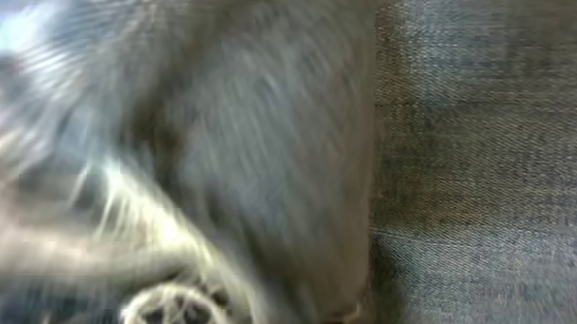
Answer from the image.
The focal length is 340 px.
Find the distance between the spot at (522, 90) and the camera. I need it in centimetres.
11

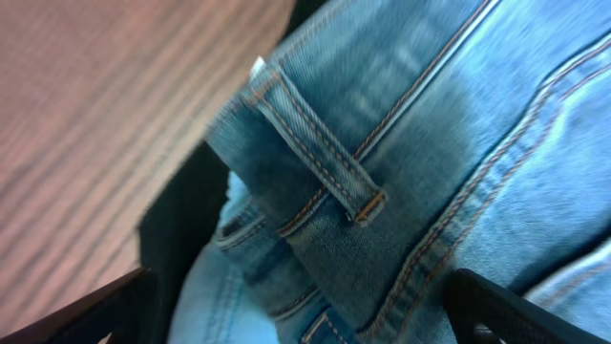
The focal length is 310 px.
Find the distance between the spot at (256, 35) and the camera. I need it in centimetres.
15

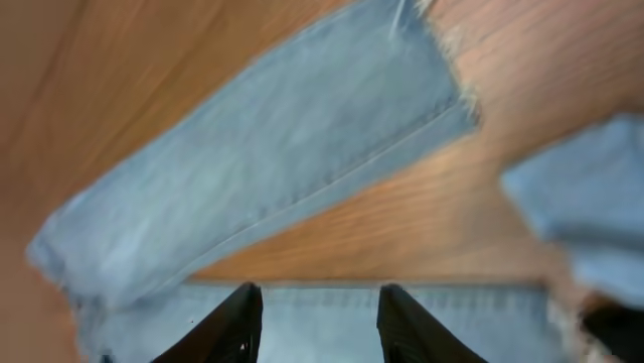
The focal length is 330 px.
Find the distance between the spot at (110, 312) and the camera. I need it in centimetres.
67

